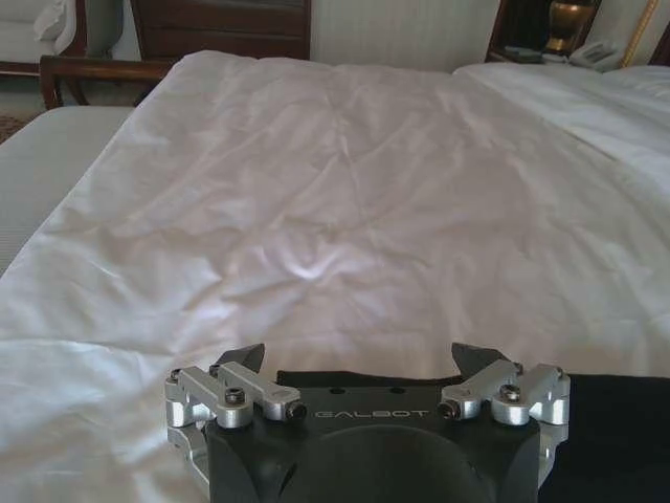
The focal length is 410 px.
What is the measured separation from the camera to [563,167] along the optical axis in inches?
36.12

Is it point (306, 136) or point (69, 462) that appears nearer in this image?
point (69, 462)

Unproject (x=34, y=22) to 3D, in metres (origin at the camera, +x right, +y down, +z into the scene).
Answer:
(-2.097, -1.624, 2.833)

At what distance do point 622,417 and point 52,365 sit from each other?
547 millimetres

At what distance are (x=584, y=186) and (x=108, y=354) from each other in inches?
35.45

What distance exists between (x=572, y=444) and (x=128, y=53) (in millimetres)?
3598

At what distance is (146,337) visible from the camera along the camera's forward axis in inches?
17.24

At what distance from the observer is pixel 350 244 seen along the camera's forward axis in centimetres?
59.9

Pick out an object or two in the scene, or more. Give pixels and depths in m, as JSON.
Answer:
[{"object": "white duvet", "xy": [345, 200], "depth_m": 0.707}]

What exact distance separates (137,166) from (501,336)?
656mm

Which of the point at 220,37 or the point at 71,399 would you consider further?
the point at 220,37

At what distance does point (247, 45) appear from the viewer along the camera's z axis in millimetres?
2876

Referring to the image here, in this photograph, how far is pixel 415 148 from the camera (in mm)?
933

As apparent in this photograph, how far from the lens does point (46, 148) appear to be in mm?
1181

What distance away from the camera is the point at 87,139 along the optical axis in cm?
125.0

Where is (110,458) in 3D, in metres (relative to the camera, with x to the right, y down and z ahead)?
(-0.192, 0.171, 0.347)

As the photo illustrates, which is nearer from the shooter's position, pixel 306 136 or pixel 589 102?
pixel 306 136

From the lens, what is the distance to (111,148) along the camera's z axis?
0.77m
